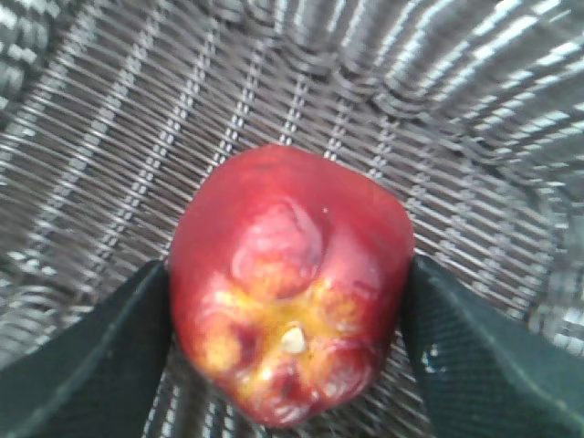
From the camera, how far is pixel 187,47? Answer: I'd say 17.2 cm.
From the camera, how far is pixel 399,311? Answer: I'd say 11.2 cm.
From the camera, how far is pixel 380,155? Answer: I'd say 18.0 cm.
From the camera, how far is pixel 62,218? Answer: I'd say 16.8 cm.
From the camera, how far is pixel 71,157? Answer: I'd say 16.8 cm.
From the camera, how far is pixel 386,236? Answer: I'd say 10.8 cm.
